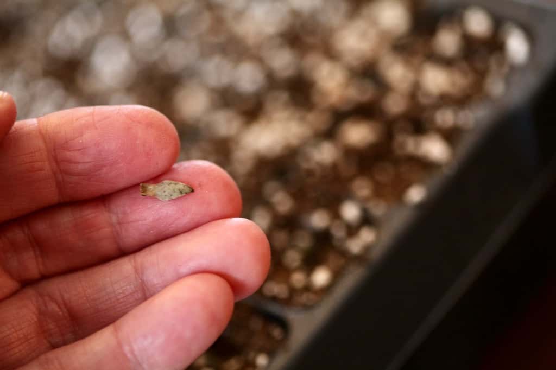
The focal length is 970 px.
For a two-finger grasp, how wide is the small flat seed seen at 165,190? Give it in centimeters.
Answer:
About 0.4 centimeters.
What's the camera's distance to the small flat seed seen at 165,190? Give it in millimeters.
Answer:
About 190 millimeters.
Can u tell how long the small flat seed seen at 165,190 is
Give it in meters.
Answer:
About 0.010 meters.
